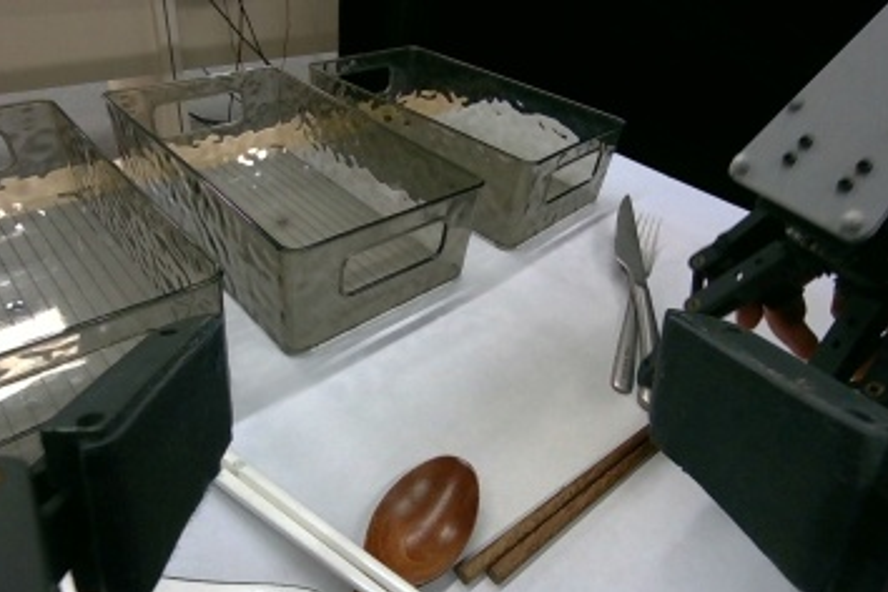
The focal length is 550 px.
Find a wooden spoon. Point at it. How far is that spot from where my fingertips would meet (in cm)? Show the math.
Where the fingertips would meet: pixel (444, 337), depth ≈ 11.4 cm
Wooden spoon: pixel (422, 520), depth ≈ 23.3 cm
Ahead = object depth − fingertip depth = 23.3 − 11.4 = 11.9 cm
Right of the fingertips ≈ 0.1 cm
Down from the fingertips ≈ 8.7 cm
Straight-line distance = √(ahead² + right² + down²) = √(11.9² + 0.1² + 8.7²) = 14.7 cm
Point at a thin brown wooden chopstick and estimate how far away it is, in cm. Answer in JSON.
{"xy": [470, 570], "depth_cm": 23.2}
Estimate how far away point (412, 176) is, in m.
0.405
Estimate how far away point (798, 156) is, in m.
0.194
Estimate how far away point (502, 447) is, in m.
0.287
